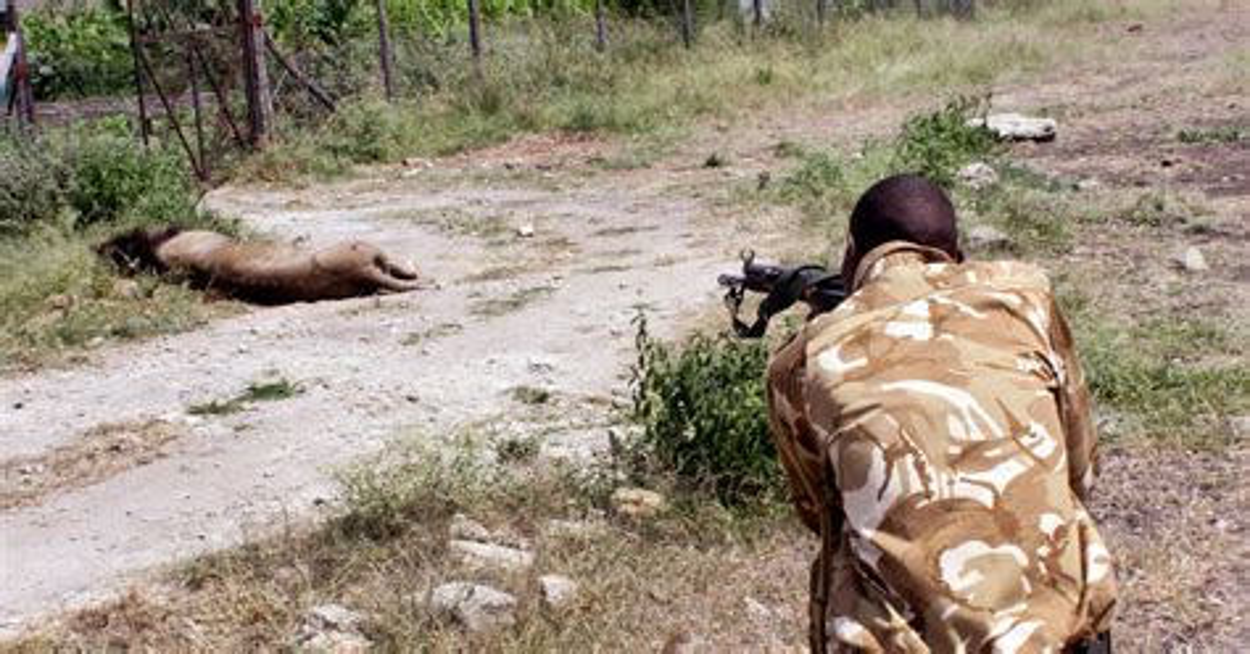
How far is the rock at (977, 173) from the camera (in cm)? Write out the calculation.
Opposite edges: (955, 180), (998, 173)
True span ≈ 28.3 cm
Span in the image = √((998 − 955)² + (180 − 173)²) = 44 px
Focal length ≈ 1620 px
Depth = focal length × true span ÷ span in the image = 1620 × 28.3 ÷ 44 = 1042.0 cm
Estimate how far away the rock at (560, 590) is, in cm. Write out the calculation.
Opposite edges: (539, 586), (578, 586)
True span ≈ 10.9 cm
Span in the image = 578 − 539 = 39 px
Depth = focal length × true span ÷ span in the image = 1620 × 10.9 ÷ 39 = 452.8 cm
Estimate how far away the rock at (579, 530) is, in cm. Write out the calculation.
Opposite edges: (546, 528), (604, 531)
True span ≈ 17.8 cm
Span in the image = √((604 − 546)² + (531 − 528)²) = 58 px
Depth = focal length × true span ÷ span in the image = 1620 × 17.8 ÷ 58 = 497.2 cm
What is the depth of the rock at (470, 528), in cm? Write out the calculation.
Opposite edges: (449, 529), (492, 535)
True span ≈ 13.4 cm
Span in the image = √((492 − 449)² + (535 − 529)²) = 43 px
Depth = focal length × true span ÷ span in the image = 1620 × 13.4 ÷ 43 = 504.8 cm
